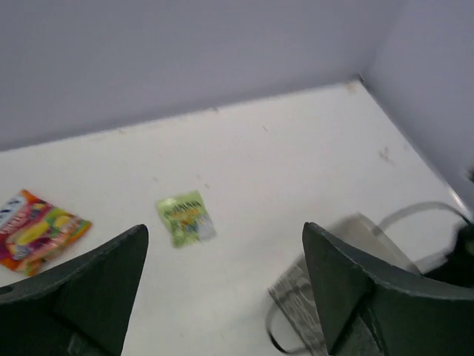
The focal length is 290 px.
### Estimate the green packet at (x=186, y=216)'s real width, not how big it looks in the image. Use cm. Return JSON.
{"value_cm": 8.1}

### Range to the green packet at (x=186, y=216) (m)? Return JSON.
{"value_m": 0.558}

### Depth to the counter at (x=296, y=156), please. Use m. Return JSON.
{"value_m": 0.666}

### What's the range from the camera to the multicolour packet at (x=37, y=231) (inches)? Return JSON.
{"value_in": 19.3}

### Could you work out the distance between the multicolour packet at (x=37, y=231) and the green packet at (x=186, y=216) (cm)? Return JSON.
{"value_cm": 25.4}

